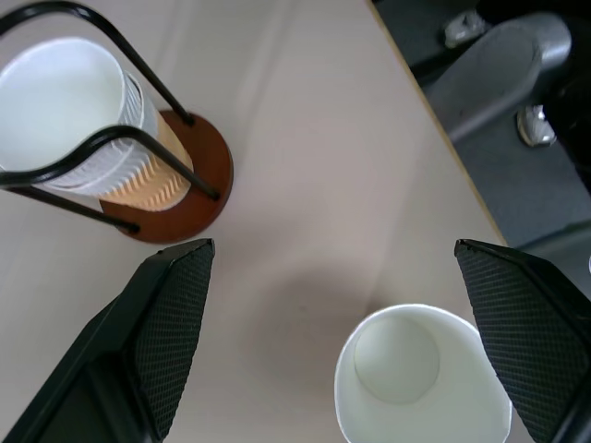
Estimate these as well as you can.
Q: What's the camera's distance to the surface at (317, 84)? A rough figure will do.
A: The range from the camera to the surface at (317, 84) is 10 inches.
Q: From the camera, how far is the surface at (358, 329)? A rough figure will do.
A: The surface at (358, 329) is at a depth of 7 inches.
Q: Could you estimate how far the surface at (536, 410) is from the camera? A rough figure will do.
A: The range from the camera to the surface at (536, 410) is 3 inches.
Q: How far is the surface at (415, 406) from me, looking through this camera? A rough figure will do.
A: From where the picture was taken, the surface at (415, 406) is about 8 inches away.
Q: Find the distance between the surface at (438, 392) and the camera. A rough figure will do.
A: Seen from the camera, the surface at (438, 392) lies at a depth of 8 inches.
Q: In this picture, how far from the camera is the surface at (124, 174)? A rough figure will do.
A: The surface at (124, 174) is at a depth of 7 inches.
